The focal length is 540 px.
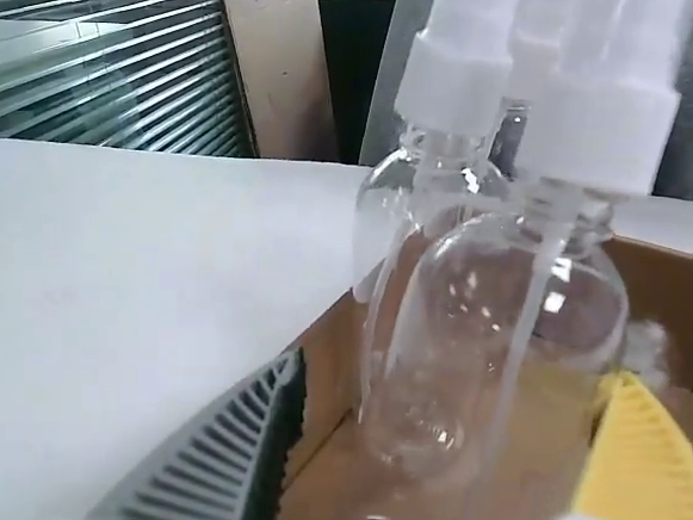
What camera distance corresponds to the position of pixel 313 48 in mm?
1502

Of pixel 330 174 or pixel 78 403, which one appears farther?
pixel 330 174

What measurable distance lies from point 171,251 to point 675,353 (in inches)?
8.77

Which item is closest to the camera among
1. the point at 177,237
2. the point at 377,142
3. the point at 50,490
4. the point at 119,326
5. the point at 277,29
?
the point at 50,490

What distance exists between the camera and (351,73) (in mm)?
1645

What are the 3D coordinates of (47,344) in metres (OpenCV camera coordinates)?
(-0.114, 0.032, 0.207)

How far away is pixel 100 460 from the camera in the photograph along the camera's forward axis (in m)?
0.165

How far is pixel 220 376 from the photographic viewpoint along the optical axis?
0.195 m

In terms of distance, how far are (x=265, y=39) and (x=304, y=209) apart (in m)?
1.089

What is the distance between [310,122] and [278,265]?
1.372 metres

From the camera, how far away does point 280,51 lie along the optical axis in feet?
4.422

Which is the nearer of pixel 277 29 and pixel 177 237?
pixel 177 237

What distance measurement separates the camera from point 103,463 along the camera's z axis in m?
0.164

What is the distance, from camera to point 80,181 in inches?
12.94

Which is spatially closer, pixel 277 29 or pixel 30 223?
pixel 30 223

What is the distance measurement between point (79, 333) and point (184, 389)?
5.5 cm

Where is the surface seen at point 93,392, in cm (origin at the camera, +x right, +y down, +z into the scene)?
(-8.7, 4.6, 18.7)

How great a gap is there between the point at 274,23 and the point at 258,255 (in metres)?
1.179

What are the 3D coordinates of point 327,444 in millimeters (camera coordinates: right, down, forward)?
(-6, 54, 160)

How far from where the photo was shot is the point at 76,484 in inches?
6.24

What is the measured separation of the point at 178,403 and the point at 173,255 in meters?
0.101

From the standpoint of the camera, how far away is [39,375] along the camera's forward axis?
0.635ft

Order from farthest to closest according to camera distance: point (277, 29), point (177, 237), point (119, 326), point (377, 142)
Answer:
point (277, 29)
point (377, 142)
point (177, 237)
point (119, 326)
